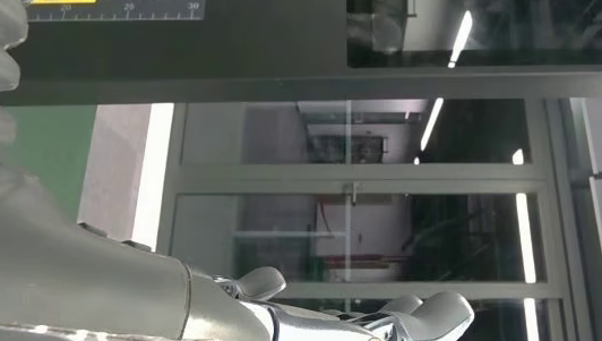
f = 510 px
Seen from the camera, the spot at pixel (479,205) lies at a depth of 3.1 m.
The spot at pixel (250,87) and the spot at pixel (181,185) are 3.1 m apart.
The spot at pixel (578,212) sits 2.8 m from the camera.
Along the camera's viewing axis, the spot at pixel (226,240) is 3.3 m out.
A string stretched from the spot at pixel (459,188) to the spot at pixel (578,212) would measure 0.7 m.
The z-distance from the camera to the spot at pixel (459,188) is 3.1 m.
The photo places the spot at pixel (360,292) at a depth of 3.0 m.
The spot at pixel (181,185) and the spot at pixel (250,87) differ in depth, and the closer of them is the spot at pixel (250,87).
